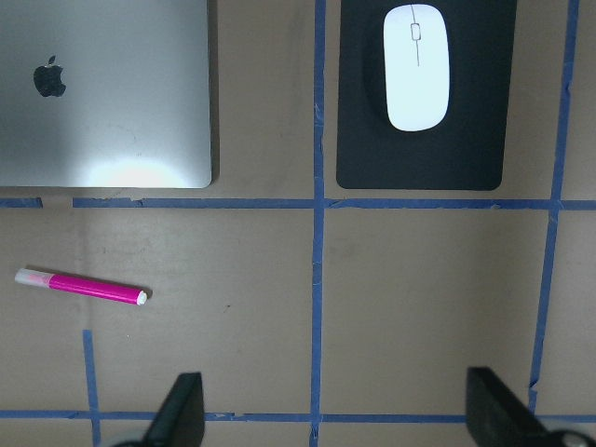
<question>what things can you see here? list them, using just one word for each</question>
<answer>laptop, mouse, mousepad, marker, tape, gripper</answer>
<question>From where the camera sits, does the mouse at pixel (415, 65) lie nearer than the spot at (425, 411)?</question>
<answer>Yes</answer>
<question>Please compute the straight-line distance between the mouse at pixel (415, 65) and the spot at (47, 214).</question>
<answer>15.4 inches</answer>
<question>Pick the nearer of the spot at (476, 413) and the spot at (152, 367).</question>
<answer>The spot at (476, 413)</answer>
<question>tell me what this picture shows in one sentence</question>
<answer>it's a view down onto a tan surface marked into a grid with blue lines, with a silver laptop, a white mouse on a black pad and a pink marker on it, and dark gripper fingers at the bottom edge.</answer>
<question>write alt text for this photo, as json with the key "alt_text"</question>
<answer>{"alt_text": "a closed silver laptop, a white mouse on a black mat and a pink marker on a tan surface with blue grid lines, seen from above"}</answer>
